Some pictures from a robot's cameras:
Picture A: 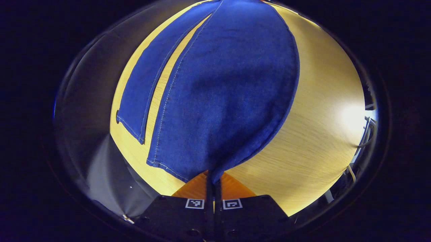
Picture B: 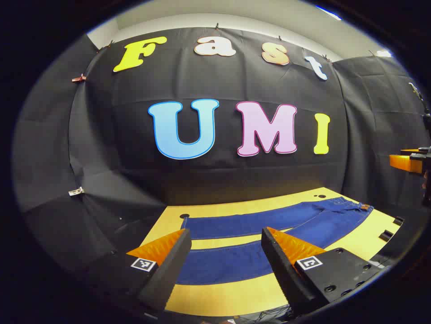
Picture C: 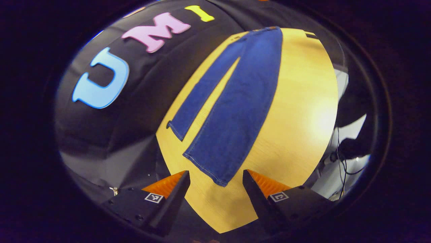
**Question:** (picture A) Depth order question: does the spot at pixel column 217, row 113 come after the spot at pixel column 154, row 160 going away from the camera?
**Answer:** no

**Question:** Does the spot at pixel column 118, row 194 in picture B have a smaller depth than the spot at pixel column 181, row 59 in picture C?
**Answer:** no

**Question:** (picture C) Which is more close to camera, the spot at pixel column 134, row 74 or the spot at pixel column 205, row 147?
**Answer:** the spot at pixel column 205, row 147

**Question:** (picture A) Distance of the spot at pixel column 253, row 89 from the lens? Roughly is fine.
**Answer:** roughly 108 millimetres

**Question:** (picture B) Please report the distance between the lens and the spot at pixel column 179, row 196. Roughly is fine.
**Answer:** roughly 727 millimetres

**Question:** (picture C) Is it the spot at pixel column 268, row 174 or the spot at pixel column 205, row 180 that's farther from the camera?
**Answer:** the spot at pixel column 205, row 180

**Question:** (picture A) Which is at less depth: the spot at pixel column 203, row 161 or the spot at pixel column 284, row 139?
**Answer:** the spot at pixel column 284, row 139

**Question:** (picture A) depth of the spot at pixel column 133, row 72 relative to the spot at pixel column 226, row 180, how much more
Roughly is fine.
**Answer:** roughly 112 millimetres

